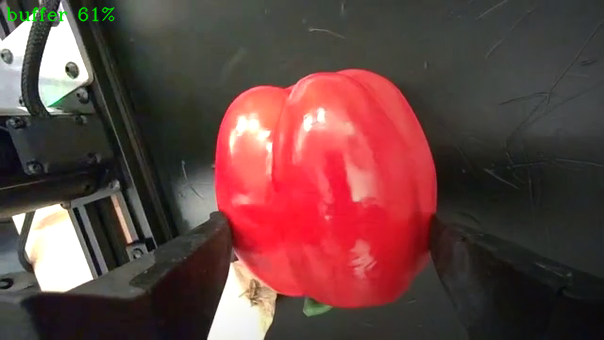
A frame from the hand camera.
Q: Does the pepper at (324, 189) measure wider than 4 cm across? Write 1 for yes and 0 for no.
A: 1
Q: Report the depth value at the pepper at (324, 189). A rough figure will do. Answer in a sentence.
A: Its depth is about 9 cm.
